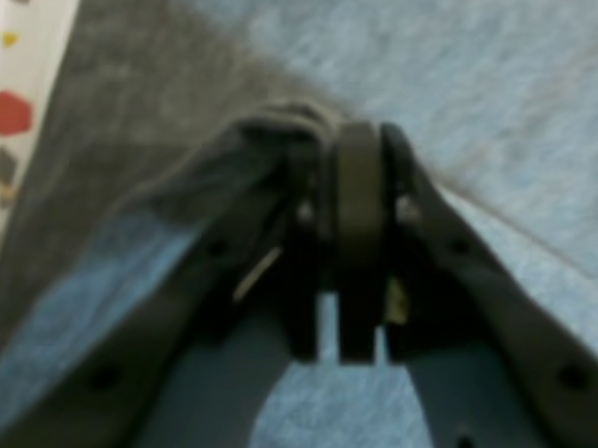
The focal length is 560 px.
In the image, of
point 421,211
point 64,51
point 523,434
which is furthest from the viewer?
point 64,51

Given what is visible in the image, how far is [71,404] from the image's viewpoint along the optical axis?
0.06 metres

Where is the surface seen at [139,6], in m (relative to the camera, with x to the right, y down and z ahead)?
(-0.046, -0.064, 0.164)

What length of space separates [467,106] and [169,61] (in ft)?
0.36

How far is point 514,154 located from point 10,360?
187mm

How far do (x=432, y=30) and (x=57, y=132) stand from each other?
129 mm

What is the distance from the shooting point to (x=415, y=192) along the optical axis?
9.8cm

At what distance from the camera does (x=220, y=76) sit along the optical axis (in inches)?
6.93

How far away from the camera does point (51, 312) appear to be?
16.6 centimetres

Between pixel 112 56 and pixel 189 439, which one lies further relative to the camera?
pixel 112 56

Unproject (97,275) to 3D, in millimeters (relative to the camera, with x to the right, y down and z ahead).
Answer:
(-56, 14, 165)

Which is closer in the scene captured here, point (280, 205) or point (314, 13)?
point (280, 205)

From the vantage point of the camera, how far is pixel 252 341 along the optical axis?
0.09 meters

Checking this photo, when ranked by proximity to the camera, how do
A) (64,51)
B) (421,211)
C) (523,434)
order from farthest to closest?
(64,51) → (421,211) → (523,434)

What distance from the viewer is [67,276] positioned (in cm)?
16.6

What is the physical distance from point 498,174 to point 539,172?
22 millimetres

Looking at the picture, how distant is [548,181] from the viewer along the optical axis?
22.7 centimetres

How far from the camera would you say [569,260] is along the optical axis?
0.23 m

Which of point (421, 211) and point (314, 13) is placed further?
point (314, 13)

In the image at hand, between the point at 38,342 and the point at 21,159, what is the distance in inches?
2.03

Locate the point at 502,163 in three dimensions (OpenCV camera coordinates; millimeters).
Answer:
(81, -24, 217)

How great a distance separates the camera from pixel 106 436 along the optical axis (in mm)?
60

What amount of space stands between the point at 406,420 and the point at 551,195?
110 mm
